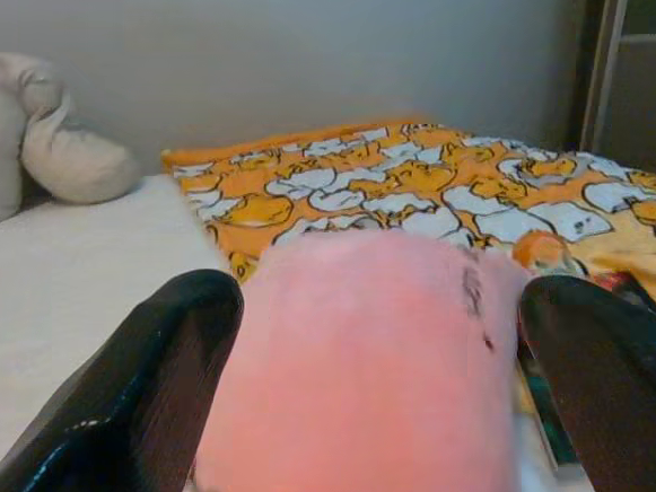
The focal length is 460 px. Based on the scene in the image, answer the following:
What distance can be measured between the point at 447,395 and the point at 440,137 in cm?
103.7

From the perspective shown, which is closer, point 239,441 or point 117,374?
point 117,374

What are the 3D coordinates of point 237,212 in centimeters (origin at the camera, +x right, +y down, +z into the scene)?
(-16.1, -5.9, 83.4)

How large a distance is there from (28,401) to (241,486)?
14.36 inches

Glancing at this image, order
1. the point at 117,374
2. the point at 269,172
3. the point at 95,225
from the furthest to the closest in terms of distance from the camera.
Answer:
the point at 269,172 > the point at 95,225 > the point at 117,374

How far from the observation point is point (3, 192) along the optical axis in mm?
931

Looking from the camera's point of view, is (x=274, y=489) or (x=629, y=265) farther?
(x=629, y=265)

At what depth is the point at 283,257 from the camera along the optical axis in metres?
0.362

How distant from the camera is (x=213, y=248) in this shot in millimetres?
731

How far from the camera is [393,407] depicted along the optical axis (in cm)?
22.2

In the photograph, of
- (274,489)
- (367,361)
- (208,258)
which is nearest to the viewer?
(274,489)

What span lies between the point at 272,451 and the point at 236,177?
2.813 feet

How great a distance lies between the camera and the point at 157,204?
3.070ft

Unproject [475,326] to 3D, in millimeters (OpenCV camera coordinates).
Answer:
(90, 49, 277)

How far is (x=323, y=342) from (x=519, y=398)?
0.217 metres

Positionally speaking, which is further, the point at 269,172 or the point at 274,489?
the point at 269,172

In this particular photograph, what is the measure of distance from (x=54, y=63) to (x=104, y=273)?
0.594 m

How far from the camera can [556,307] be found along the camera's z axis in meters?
0.089

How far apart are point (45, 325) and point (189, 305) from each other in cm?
60.4

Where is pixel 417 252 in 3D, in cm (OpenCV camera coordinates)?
(6.6, 0.5, 33.6)

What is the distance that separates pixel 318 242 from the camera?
0.368 meters

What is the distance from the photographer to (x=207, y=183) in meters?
0.998

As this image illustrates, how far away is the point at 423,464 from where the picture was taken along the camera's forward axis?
201mm
